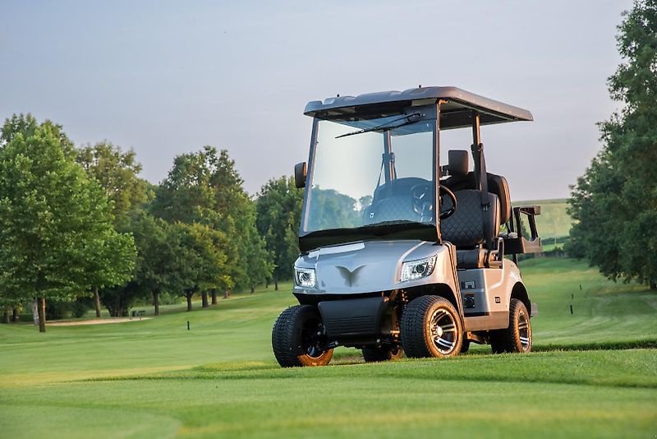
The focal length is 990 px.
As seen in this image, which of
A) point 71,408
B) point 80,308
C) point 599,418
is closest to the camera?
point 599,418

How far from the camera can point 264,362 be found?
1797 cm

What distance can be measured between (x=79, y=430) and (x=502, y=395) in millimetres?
2778

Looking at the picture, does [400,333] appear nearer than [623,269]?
Yes

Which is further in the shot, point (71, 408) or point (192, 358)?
point (192, 358)

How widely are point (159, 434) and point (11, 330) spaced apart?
45.0 metres

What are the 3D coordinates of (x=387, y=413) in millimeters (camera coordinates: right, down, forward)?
(338, 1117, 5672)

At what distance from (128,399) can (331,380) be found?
195cm

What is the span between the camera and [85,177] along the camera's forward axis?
193 feet

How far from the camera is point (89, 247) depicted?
51.6m

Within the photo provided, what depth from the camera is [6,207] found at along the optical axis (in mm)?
50562

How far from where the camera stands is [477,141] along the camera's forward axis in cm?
1311

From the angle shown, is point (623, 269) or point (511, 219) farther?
point (623, 269)

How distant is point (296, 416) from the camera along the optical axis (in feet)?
18.8

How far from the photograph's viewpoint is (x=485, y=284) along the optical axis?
1198cm

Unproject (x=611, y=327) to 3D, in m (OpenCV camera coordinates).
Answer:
(9.46, 3.61, 32.97)

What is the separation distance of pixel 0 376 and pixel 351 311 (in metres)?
12.7

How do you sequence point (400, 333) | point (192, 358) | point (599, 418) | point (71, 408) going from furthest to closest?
point (192, 358), point (400, 333), point (71, 408), point (599, 418)

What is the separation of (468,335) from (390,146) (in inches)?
99.6

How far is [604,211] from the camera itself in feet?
168

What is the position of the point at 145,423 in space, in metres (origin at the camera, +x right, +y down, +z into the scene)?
(-1.08, 1.21, 5.85)

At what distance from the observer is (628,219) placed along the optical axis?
164 ft

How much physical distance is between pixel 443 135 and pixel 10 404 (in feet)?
20.6
